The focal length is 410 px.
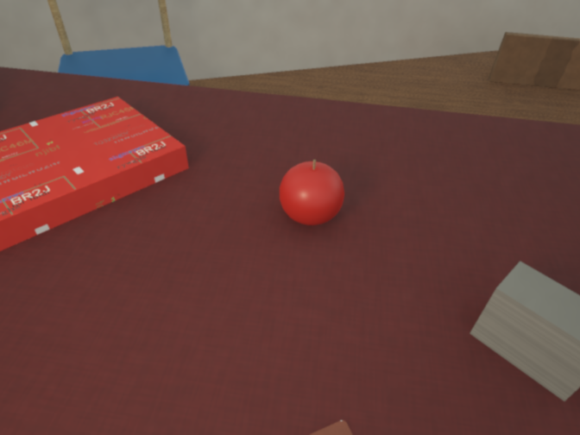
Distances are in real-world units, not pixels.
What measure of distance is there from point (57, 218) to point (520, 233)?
486mm

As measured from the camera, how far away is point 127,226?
0.426 metres

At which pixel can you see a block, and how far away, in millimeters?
[548, 330], 285 millimeters

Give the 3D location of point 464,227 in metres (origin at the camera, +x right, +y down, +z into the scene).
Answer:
(0.190, 0.011, 0.442)

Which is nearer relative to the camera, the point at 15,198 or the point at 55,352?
the point at 55,352

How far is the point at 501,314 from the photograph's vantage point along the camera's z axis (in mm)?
309

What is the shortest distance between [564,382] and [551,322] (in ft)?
0.172

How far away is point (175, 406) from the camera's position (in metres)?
0.291

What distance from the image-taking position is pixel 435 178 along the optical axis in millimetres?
508

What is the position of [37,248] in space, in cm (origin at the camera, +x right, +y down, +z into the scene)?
(-24.5, 3.0, 39.9)

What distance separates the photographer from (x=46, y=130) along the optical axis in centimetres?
49.7

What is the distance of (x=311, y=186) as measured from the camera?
394mm

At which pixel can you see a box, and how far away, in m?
(46, 173), 0.433 m

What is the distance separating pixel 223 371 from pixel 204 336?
3.5cm

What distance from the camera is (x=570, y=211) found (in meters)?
0.469

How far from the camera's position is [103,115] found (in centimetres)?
53.0

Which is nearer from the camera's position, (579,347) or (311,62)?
(579,347)

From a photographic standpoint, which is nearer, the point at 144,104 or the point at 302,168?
the point at 302,168

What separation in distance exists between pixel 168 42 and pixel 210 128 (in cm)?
130.6
